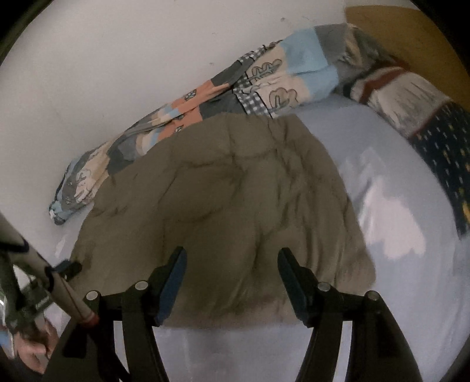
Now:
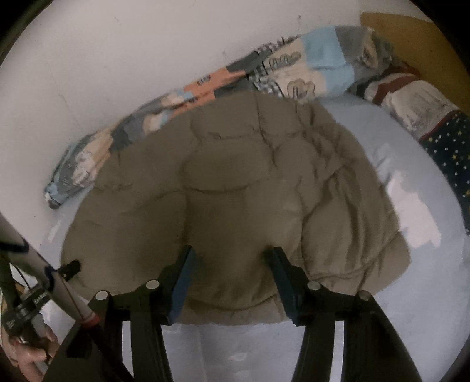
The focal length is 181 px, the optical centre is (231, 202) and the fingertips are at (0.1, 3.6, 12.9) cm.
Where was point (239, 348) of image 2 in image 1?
[218, 350]
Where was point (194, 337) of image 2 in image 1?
[180, 340]
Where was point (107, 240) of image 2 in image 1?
[108, 256]
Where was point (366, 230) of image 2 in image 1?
[320, 253]
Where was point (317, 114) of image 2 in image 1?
[290, 128]
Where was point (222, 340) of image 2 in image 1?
[204, 342]
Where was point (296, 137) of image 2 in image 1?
[266, 157]
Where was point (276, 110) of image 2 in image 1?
[247, 131]
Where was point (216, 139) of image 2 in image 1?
[190, 167]
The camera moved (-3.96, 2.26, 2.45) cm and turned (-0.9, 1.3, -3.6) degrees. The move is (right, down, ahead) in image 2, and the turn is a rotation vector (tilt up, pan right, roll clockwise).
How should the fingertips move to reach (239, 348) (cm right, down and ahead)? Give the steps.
Same point in image 1: (218, 350)
Lens distortion: too large to triangulate
Depth ≈ 14.8 cm
Right of the camera ≈ 0.8 cm
Down from the camera ≈ 15.8 cm
Offset = (right, down, depth) − fingertips = (0.8, 15.8, 14.8) − (0.1, 3.6, 12.9) = (0.7, 12.2, 1.9) cm
Between the fingers? no
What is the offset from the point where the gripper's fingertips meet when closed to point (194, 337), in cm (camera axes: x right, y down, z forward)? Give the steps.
Same point in image 1: (180, 340)
Lens distortion: too large to triangulate
Depth ≈ 16.5 cm
Right of the camera ≈ -4.4 cm
Down from the camera ≈ 15.8 cm
Offset = (right, down, depth) − fingertips = (-4.4, 15.8, 16.5) − (0.1, 3.6, 12.9) = (-4.5, 12.2, 3.6) cm
Between the fingers? no
